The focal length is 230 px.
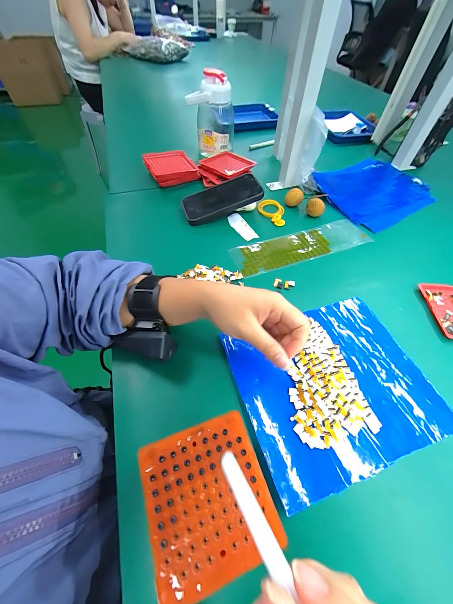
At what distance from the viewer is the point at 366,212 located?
511 millimetres

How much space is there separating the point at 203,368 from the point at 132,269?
0.498 ft

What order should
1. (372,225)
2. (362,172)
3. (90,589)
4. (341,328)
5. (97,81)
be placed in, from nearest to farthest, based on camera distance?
(90,589) → (341,328) → (372,225) → (362,172) → (97,81)

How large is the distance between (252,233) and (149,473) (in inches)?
16.06

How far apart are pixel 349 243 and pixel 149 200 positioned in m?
0.42

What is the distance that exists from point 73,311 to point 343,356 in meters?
0.33

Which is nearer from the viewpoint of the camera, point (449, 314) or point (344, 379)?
point (344, 379)

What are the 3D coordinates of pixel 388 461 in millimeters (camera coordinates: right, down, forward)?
(167, 165, 243)

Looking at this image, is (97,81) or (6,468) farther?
(97,81)

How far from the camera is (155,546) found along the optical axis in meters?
0.15

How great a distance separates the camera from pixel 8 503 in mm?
166

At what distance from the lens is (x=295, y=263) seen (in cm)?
40.8

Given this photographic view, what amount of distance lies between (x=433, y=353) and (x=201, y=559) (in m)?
0.35

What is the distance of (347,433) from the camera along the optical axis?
256mm

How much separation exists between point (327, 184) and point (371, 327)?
0.37 meters

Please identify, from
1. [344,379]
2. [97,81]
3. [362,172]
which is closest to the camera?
[344,379]

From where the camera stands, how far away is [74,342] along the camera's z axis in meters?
0.29

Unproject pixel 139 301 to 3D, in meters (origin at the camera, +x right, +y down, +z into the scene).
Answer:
(-0.096, -0.001, 0.260)

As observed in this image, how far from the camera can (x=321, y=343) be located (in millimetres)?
318

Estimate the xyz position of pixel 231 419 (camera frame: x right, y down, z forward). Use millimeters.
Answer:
(4, 98, 196)

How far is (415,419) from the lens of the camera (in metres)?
0.27

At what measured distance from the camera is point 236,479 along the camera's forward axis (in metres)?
0.14

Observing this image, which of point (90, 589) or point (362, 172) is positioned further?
point (362, 172)
